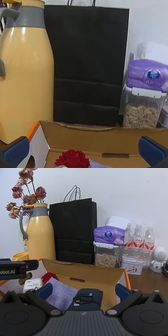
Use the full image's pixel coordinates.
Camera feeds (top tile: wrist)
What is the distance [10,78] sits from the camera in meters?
0.30

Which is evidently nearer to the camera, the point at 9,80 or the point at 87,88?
the point at 9,80

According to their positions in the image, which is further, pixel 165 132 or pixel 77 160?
pixel 165 132

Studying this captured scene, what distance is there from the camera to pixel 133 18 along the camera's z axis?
0.51m

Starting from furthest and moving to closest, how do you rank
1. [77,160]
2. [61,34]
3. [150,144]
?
[61,34], [77,160], [150,144]

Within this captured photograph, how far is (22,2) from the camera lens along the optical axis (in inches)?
11.58

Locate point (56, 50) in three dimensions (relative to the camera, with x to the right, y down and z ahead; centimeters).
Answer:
(-7.4, -8.9, 44.3)

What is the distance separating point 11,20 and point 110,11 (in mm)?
236

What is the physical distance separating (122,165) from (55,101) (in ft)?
0.82

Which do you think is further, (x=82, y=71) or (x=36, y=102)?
(x=82, y=71)

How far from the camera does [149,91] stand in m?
0.41

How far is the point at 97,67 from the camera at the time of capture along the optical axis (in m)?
0.44

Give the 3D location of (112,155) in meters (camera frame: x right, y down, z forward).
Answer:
(0.059, 0.148, 0.330)

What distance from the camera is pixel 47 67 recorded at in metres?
0.34

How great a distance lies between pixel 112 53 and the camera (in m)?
0.42

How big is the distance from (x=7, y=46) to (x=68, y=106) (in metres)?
0.24

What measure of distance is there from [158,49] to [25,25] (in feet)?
1.20

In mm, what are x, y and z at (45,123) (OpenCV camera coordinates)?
(-74, 76, 318)

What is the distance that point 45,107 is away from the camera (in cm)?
35.2

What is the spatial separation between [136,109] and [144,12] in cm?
31.2

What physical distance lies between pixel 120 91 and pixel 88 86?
0.09m

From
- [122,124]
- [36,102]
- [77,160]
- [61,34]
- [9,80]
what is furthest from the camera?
[122,124]

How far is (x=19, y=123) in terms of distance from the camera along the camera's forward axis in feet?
1.06
